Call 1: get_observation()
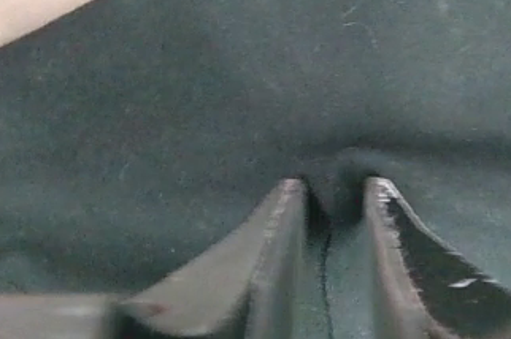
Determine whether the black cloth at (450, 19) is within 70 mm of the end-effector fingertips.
yes
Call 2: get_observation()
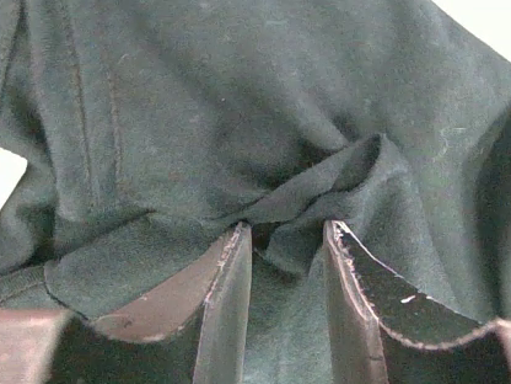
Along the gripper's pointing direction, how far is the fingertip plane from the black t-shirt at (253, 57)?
about 25 mm
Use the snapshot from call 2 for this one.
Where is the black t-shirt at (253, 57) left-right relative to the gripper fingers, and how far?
left: 9 mm
